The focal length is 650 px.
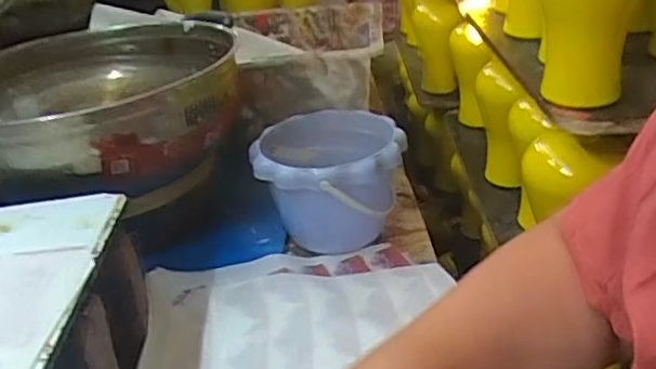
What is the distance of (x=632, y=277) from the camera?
28.8 cm

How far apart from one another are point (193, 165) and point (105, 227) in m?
0.218

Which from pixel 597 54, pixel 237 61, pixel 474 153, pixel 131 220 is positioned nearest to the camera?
pixel 597 54

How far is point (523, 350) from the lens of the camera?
34.3cm

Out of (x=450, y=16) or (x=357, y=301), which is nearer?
(x=357, y=301)

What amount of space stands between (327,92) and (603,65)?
1.584 feet

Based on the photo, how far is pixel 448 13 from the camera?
1323mm

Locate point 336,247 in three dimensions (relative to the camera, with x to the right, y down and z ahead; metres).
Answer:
(0.009, 0.068, 0.706)

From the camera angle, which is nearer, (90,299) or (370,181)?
(90,299)

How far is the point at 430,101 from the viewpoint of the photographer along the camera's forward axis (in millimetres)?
1375

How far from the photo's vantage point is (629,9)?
21.01 inches

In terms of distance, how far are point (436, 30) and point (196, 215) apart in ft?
2.439

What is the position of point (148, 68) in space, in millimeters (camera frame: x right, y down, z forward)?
(-263, -170, 950)

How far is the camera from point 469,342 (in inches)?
13.14

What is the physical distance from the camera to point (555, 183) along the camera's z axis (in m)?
0.650

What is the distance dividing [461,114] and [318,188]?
0.676m

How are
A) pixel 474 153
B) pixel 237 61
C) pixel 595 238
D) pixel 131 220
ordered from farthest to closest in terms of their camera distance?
1. pixel 474 153
2. pixel 237 61
3. pixel 131 220
4. pixel 595 238

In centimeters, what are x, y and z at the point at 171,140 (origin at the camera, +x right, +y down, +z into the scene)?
(-15.7, -4.5, 65.1)

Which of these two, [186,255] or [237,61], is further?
[237,61]

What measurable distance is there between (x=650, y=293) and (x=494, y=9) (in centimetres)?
74.9

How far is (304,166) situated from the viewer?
0.649 m

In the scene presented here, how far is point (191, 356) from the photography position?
584mm

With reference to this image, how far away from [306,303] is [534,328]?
0.989 feet
